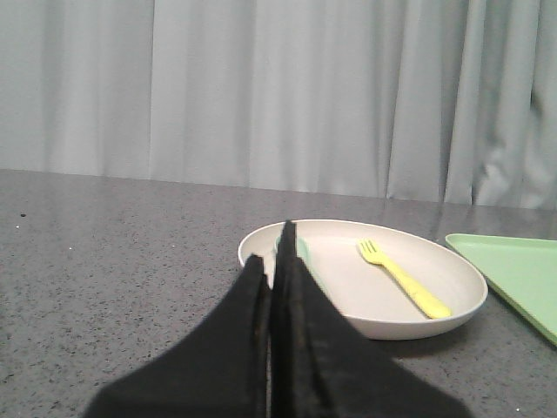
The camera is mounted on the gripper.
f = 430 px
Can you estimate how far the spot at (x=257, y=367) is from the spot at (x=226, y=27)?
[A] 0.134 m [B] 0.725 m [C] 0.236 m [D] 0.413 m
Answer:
B
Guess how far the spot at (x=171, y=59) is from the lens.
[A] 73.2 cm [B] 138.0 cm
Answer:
A
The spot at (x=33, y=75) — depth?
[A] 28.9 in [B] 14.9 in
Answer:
A
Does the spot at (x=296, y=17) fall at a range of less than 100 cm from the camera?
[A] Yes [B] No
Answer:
A
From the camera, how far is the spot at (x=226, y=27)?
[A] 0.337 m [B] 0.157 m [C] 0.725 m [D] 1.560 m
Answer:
C
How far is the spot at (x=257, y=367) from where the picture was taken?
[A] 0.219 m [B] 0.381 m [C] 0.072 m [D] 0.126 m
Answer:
C
